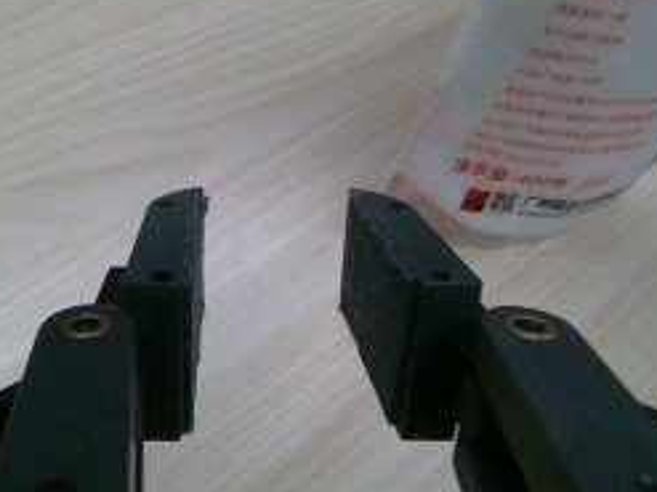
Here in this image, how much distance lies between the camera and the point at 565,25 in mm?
152

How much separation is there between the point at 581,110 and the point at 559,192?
0.102 feet

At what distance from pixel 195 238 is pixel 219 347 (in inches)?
3.27

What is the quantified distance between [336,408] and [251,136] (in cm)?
11.1

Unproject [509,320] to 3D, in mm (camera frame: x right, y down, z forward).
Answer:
(23, 10, 80)

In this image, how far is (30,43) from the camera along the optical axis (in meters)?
0.226

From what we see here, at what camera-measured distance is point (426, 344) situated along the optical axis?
0.272 ft

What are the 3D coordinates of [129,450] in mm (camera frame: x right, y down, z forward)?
(-19, 20, 54)

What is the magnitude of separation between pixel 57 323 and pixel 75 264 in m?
0.108

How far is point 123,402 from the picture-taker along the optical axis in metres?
0.059

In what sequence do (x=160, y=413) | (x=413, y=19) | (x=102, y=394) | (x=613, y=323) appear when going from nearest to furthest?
(x=102, y=394) < (x=160, y=413) < (x=613, y=323) < (x=413, y=19)

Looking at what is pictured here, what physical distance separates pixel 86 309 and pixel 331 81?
8.05 inches

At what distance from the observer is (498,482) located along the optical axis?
74 millimetres

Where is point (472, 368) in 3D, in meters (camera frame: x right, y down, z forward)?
(0.019, 0.016, 0.080)

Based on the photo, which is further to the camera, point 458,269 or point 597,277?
point 597,277

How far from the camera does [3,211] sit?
175mm

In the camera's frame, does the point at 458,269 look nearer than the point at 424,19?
Yes

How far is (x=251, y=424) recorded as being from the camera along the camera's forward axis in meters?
0.157

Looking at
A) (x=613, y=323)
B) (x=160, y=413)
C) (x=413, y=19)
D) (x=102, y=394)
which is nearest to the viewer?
(x=102, y=394)

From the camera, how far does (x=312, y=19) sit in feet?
0.937

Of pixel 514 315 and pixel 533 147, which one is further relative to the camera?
pixel 533 147

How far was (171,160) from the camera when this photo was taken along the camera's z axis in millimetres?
206

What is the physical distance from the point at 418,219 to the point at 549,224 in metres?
0.119
